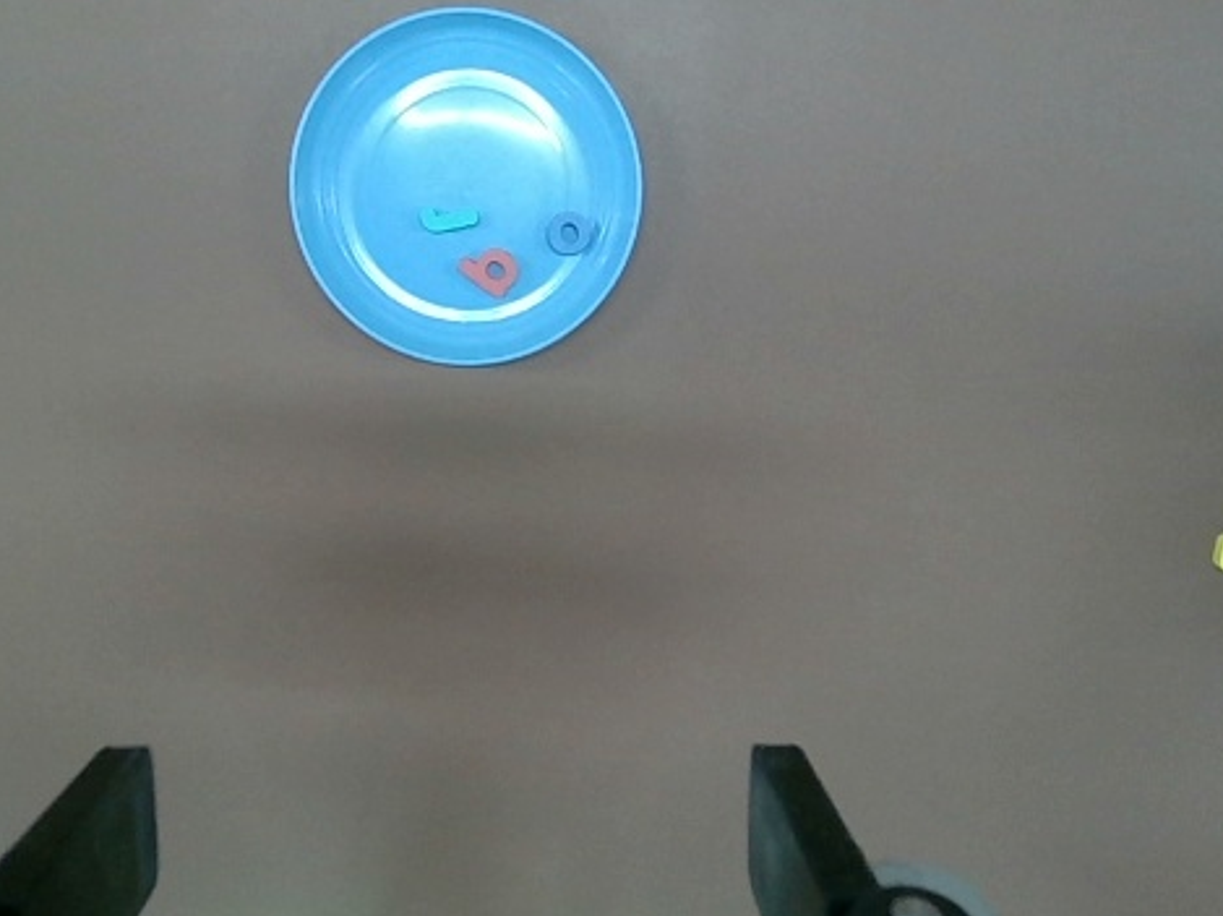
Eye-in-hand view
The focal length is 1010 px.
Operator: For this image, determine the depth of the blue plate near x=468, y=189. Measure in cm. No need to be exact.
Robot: About 58 cm.
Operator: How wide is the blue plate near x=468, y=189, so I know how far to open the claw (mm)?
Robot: About 195 mm.
